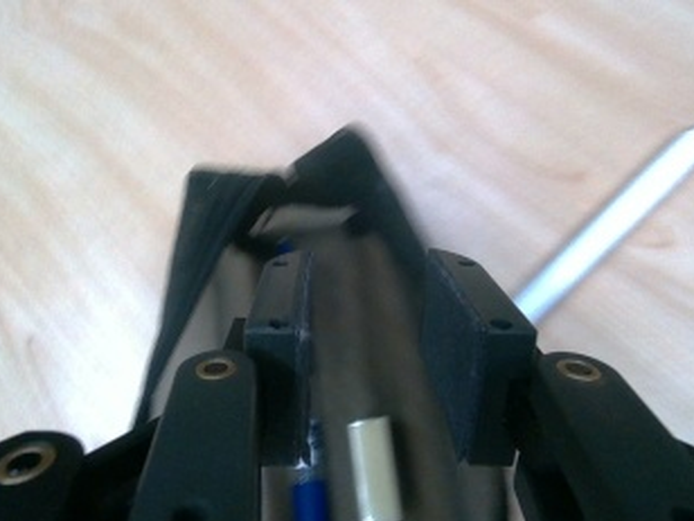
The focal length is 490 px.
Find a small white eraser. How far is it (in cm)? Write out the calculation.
Pixel: (370, 434)
Opposite edges: (354, 474), (395, 469)
Size in the image = √((395 - 354)² + (474 - 469)²) = 41 px
Physical size ≈ 1.4 cm
Distance from the camera = focal length × physical size / size in the image = 490 × 1.4 / 41 = 16.7 cm
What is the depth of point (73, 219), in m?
0.235
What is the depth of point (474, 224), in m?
0.208
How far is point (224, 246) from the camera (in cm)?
14.2
